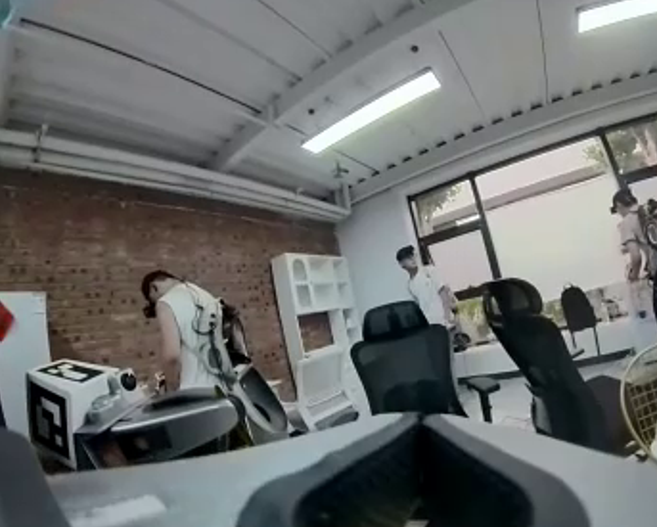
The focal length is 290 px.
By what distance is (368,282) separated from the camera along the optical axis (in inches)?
167.22

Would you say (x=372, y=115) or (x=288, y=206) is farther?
(x=288, y=206)

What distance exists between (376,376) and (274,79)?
2320 mm

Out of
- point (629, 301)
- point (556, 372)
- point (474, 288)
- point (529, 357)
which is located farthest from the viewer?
point (474, 288)

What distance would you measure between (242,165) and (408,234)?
2.265m

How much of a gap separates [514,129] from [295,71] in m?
2.503

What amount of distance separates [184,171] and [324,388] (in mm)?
2331

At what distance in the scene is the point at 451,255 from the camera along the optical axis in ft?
12.037

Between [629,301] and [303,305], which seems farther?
[303,305]

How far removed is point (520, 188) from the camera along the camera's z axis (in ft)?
9.997

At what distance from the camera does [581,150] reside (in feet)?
8.248

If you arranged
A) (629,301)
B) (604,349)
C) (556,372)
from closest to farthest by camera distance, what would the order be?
1. (556,372)
2. (629,301)
3. (604,349)

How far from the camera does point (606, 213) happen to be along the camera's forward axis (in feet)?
7.680

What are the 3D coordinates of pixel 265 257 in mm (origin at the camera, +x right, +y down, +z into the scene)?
(-789, -72, 3722)

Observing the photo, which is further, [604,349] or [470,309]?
[470,309]

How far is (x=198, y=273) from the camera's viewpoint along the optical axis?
3.083m

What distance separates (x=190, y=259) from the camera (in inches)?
120.46

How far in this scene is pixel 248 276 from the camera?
350.1 centimetres

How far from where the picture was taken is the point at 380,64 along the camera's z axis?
2.099m

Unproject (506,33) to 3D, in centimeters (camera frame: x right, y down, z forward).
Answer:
(128.3, -189.8, 167.3)

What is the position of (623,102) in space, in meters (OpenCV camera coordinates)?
(3.245, -2.001, 1.984)

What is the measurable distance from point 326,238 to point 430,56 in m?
2.979

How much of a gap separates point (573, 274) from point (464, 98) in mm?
2415
